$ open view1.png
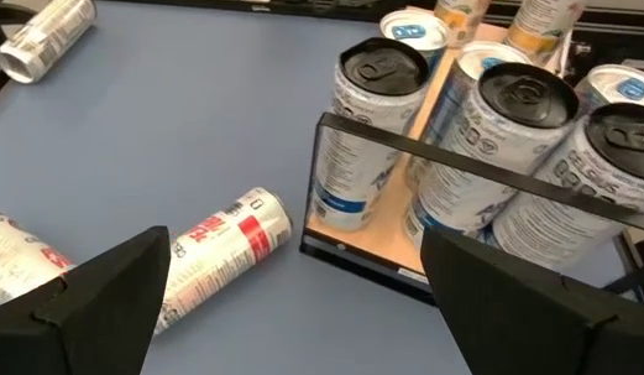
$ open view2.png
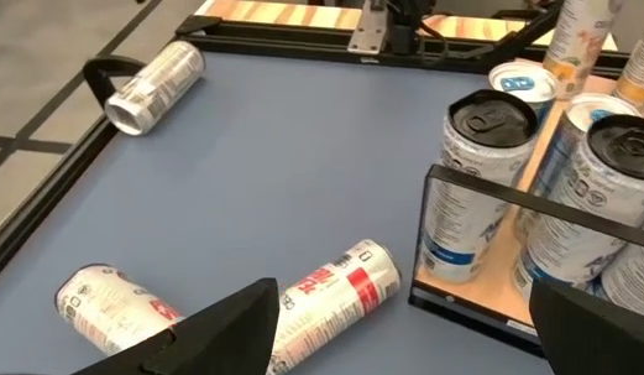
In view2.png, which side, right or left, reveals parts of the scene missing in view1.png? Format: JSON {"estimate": "left"}
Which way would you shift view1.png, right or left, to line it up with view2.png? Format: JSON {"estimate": "right"}
